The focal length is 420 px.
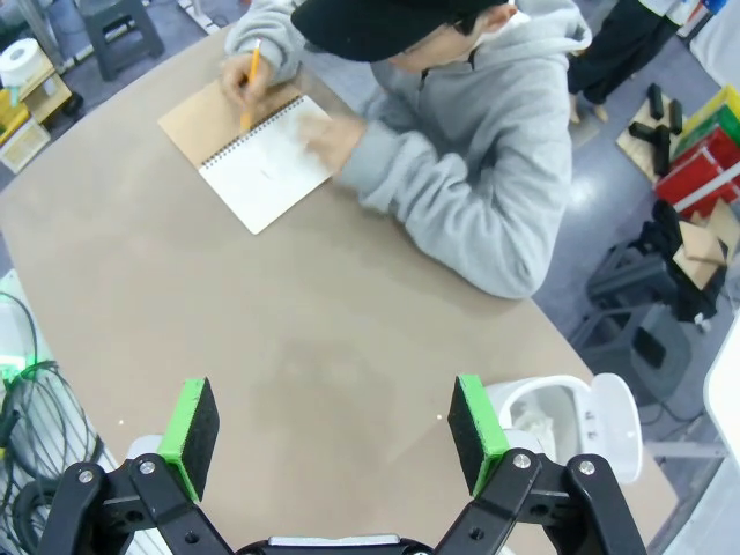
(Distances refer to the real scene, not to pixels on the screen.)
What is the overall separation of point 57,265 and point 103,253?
0.294 ft

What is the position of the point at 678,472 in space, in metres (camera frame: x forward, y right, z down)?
(1.423, 1.405, 0.844)

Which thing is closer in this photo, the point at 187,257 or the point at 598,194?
the point at 187,257

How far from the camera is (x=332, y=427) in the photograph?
0.51 meters

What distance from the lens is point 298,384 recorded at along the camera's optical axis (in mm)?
519

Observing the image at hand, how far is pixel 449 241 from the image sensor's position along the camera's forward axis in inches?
20.18

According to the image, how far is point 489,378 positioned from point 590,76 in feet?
5.33

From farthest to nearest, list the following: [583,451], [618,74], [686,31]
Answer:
1. [686,31]
2. [618,74]
3. [583,451]

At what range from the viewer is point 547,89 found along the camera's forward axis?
470 mm

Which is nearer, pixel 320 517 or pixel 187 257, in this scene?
pixel 320 517

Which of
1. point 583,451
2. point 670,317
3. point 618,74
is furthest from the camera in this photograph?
point 618,74

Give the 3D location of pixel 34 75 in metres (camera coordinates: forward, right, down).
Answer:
(1.192, -1.417, -0.892)

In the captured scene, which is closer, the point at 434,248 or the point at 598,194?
the point at 434,248

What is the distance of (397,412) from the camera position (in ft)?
1.71

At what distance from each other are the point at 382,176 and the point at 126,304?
1.274 feet

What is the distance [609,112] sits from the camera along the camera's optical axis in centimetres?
187.8

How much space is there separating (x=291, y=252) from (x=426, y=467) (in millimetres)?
335

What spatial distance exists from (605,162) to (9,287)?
2.28 m

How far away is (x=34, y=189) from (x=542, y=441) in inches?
33.85

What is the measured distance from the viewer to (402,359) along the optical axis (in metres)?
0.54

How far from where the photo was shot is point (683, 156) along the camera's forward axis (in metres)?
1.60

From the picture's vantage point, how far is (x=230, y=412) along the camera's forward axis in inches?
19.70

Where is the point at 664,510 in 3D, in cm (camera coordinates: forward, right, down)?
(51.4, 49.6, 37.7)
